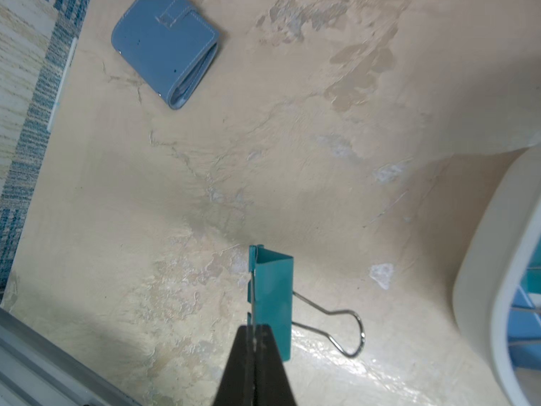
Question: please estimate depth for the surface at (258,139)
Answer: Close to 20.0 cm.

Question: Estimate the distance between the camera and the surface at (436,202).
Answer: Depth: 17.1 cm.

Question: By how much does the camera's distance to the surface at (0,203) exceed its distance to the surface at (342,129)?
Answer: Around 10.3 cm deeper.

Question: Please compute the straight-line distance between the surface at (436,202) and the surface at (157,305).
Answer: They're about 23.4 cm apart.

